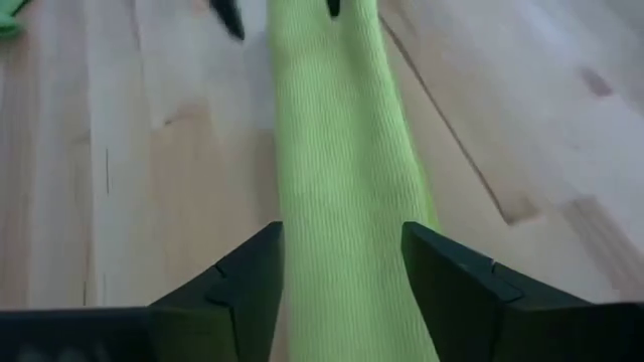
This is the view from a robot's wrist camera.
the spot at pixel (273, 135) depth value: 20.3 cm
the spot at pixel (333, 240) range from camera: 14.8 cm
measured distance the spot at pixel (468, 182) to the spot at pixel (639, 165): 8.1 cm
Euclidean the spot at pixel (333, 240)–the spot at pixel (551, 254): 10.3 cm
